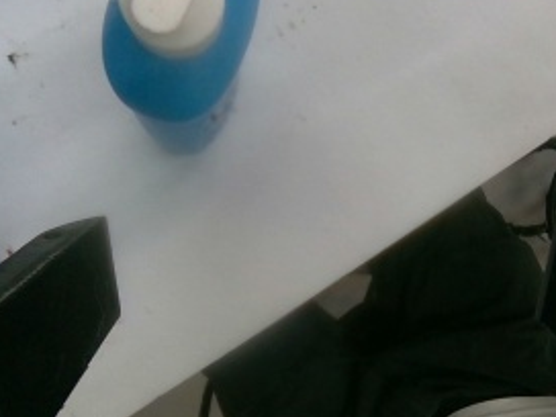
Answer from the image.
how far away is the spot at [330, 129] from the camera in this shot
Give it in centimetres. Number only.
34.3
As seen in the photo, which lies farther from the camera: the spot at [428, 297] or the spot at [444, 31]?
spot at [428, 297]
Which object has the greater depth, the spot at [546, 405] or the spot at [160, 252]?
spot at [546, 405]
